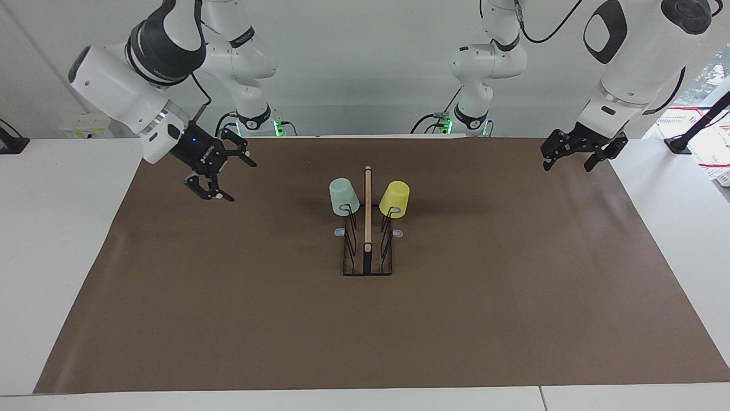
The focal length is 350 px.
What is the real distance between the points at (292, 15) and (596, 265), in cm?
146.5
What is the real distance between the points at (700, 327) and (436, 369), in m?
0.693
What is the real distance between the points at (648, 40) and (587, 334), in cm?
67.4
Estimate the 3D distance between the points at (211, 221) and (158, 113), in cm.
47.2
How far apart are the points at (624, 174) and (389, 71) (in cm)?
109.7
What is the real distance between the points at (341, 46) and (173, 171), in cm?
94.3
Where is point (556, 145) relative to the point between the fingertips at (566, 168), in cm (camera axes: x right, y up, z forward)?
-6.2, 3.6, -7.6
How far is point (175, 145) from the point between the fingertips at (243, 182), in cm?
19.2
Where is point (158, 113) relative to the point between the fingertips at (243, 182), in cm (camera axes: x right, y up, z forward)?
-9.3, 11.1, -16.4
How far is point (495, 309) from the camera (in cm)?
89.5
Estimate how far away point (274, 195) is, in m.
1.094
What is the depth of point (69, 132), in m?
1.849
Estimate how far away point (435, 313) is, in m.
0.887
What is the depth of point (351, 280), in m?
0.933
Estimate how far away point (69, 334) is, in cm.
83.7
